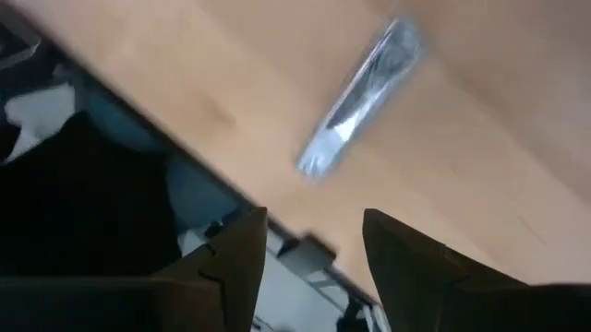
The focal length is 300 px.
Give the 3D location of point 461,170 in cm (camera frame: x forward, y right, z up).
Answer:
(12.0, 6.8, -0.1)

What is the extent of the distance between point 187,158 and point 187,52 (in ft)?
0.29

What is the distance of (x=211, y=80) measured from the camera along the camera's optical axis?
0.16 meters

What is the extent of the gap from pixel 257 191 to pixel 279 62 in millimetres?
102

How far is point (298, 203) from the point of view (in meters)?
0.19

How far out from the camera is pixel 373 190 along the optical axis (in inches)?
5.96

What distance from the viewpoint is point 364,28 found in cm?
10.3

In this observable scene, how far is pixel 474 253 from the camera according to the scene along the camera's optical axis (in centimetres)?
14.5

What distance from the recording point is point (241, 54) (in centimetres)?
13.7

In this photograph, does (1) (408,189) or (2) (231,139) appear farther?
(2) (231,139)

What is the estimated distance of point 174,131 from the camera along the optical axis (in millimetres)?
211

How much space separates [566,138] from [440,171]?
41 millimetres

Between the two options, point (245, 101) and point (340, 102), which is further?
point (245, 101)

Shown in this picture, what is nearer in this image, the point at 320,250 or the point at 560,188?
the point at 560,188

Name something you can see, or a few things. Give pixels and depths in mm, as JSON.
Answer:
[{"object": "small silver-wrapped toiletry", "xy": [363, 95], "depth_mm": 119}]

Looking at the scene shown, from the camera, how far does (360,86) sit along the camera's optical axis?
118 millimetres

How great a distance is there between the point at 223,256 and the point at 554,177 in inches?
4.51

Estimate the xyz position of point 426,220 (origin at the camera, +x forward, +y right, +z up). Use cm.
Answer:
(14.7, 6.6, -2.7)
